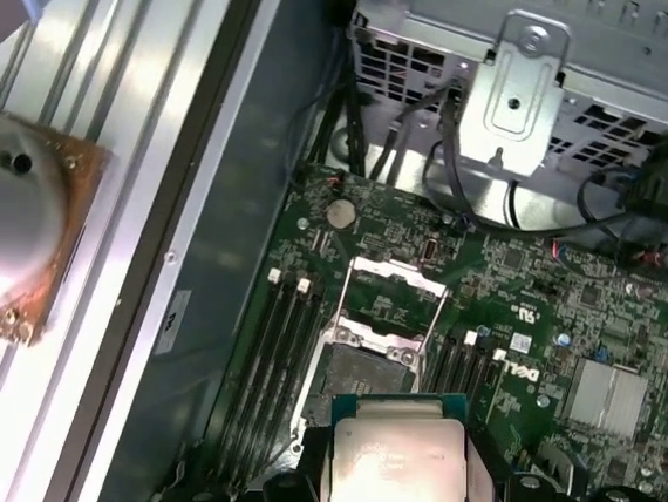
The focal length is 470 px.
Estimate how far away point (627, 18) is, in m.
0.249
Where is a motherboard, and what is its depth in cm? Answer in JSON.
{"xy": [381, 297], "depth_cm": 32.1}
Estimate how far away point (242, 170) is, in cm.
23.5
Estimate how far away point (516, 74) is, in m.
0.248
